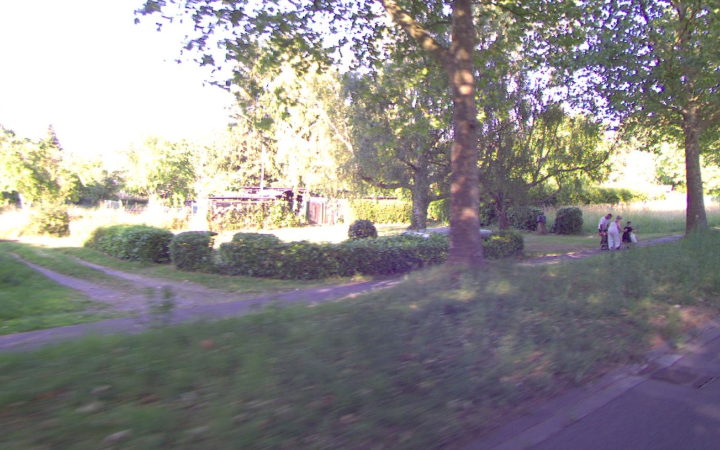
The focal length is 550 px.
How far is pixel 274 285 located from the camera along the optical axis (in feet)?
46.8

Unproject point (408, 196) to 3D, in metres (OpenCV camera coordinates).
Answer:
(1.71, -0.99, 19.81)

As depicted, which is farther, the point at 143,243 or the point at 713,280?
the point at 143,243

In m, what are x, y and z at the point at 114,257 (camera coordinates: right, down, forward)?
(-8.54, 1.09, 18.51)

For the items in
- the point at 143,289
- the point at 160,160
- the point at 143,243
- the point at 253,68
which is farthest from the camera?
the point at 160,160

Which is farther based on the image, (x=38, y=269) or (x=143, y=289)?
(x=38, y=269)

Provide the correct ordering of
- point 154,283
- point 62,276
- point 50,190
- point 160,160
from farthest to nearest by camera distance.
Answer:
point 160,160 > point 50,190 > point 62,276 > point 154,283

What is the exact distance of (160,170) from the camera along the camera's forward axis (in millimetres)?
40547

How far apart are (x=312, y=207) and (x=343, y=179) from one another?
805 cm

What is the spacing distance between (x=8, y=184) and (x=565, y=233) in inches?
1224

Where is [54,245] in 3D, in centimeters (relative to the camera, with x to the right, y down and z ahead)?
(-1216, 82, 2095)

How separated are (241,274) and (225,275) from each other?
0.47m

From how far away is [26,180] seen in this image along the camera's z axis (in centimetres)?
2752

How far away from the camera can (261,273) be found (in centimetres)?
1549

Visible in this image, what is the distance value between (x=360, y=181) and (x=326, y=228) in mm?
10625

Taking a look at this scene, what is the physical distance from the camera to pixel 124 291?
13.3 metres

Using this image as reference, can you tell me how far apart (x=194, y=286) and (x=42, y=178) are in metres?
20.2

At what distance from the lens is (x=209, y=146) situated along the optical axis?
54200mm

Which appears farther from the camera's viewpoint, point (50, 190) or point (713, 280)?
point (50, 190)

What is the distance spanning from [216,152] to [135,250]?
122 feet

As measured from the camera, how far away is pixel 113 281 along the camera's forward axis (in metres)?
14.3

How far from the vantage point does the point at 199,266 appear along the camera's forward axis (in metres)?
16.1

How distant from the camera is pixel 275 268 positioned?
15.3 metres
